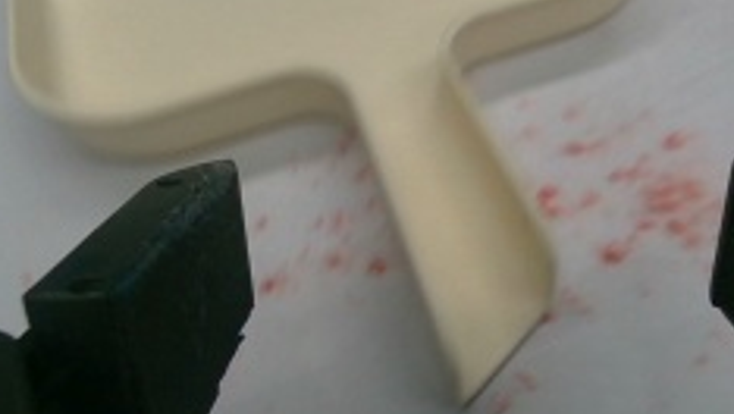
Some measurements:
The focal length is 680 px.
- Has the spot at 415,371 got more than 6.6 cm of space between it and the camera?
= yes
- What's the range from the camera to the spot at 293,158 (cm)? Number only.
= 17.2
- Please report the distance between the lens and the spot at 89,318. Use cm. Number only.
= 7.3
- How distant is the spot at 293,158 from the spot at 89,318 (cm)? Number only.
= 10.2
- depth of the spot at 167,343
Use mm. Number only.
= 82
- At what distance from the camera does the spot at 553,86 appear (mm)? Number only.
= 173
